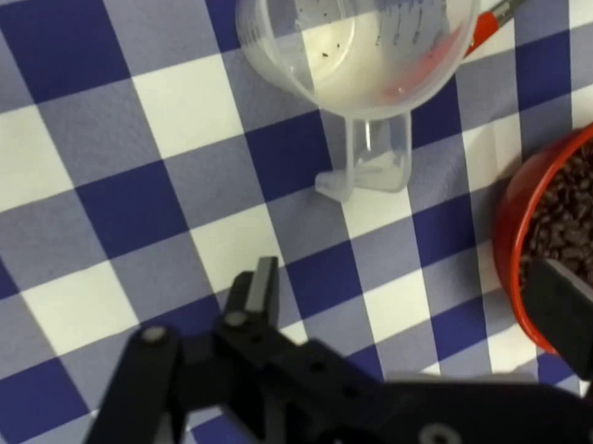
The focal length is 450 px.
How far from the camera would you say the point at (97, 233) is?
Approximately 22.9cm.
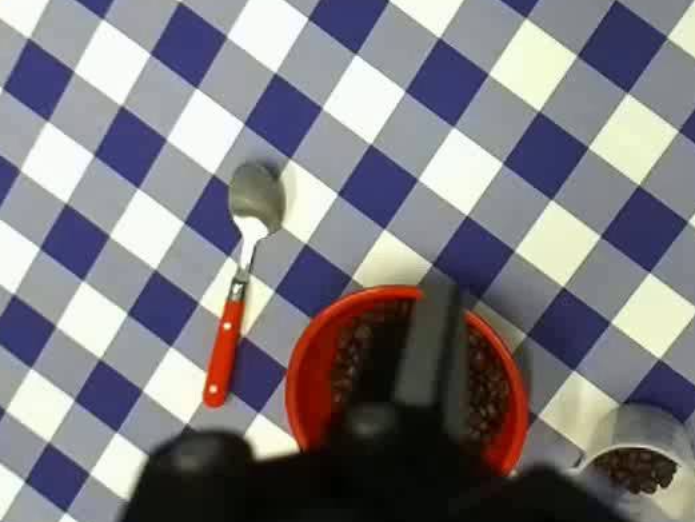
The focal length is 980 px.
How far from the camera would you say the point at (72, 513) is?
Approximately 82.9cm.
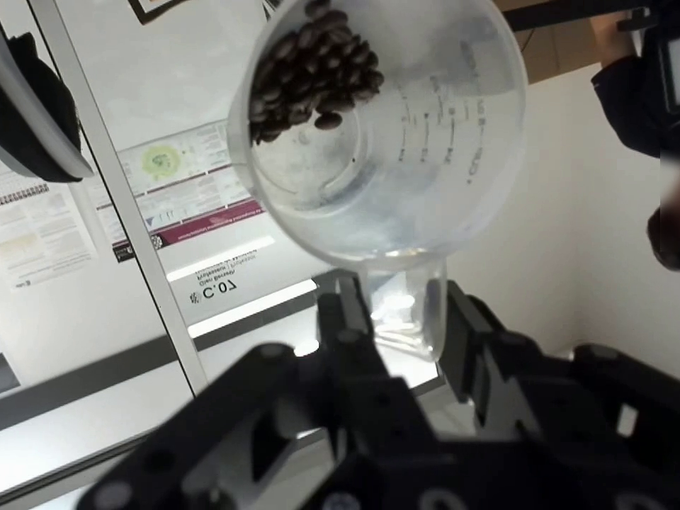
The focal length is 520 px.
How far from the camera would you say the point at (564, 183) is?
Approximately 281.1cm.
